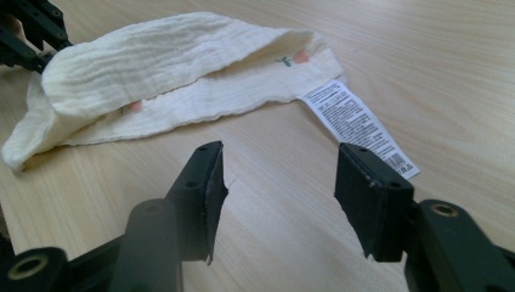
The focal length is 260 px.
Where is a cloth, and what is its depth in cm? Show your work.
Location: (182, 69)
Endpoints: (28, 109), (320, 35)
Size in pixels = √((320 - 28)² + (109 - 35)²) = 301 px
Real size ≈ 26.7 cm
Depth = focal length × real size / size in pixels = 260 × 26.7 / 301 = 23.1 cm
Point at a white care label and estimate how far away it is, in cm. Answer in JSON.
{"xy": [355, 125], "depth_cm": 17.6}
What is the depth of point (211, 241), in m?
0.079
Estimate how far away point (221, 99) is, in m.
0.214
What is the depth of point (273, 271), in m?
0.131
